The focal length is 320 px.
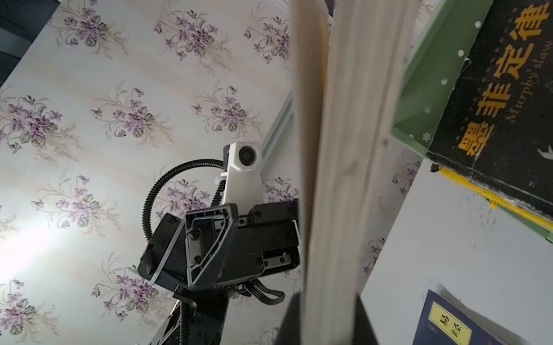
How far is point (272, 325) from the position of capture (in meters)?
0.893

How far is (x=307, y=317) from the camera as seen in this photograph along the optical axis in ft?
0.238

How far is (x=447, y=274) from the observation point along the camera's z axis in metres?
0.602

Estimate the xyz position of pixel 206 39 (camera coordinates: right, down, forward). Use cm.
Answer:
(-17.0, -31.5, 79.8)

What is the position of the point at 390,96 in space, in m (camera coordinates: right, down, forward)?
(0.021, -0.013, 0.055)

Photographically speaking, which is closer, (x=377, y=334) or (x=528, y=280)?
(x=528, y=280)

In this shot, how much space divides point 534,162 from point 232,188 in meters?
0.293

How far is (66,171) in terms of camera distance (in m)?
0.795

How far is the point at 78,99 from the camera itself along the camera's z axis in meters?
0.780

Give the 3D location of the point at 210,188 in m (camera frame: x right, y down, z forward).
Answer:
(-0.157, 0.032, 0.844)

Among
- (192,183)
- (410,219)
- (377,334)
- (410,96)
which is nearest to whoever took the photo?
(410,96)

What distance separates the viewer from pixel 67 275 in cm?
82.0

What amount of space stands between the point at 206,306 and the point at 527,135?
1.257 ft

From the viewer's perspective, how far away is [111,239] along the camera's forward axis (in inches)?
32.49

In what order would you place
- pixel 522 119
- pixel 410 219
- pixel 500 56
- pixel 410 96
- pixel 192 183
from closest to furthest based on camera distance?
pixel 522 119 < pixel 500 56 < pixel 410 96 < pixel 410 219 < pixel 192 183

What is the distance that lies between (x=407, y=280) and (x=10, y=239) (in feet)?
2.810

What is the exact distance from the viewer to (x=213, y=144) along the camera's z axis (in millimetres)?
832

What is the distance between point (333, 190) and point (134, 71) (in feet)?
2.738

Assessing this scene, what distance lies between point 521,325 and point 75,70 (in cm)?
95.9

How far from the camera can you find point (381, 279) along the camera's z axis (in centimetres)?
79.1

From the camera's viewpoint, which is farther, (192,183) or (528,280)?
(192,183)

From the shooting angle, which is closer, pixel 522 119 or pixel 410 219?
pixel 522 119

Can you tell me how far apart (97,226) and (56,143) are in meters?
0.196
